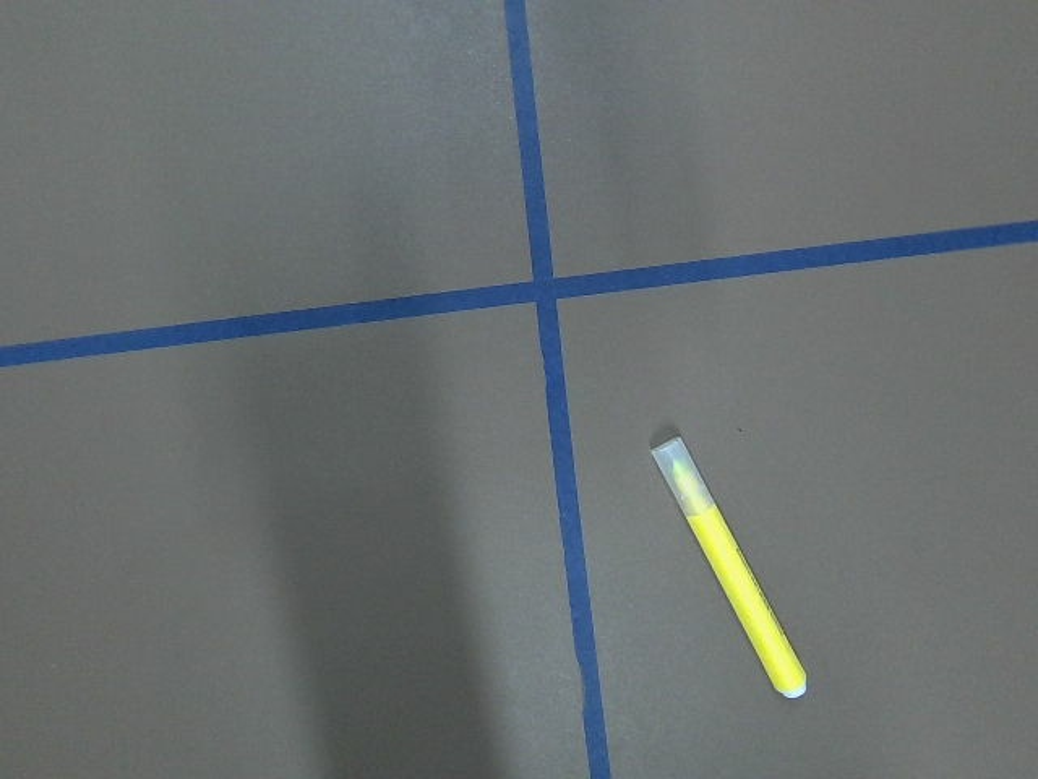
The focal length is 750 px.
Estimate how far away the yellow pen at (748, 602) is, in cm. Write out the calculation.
True size ≈ 13.7 cm
Edges: (665, 442), (798, 696)
Size in pixels = √((798 − 665)² + (696 − 442)²) = 287 px
Distance = focal length × true size / size in pixels = 750 × 13.7 / 287 = 35.8 cm
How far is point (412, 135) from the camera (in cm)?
36.4
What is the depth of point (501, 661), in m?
0.370
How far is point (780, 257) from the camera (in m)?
0.360
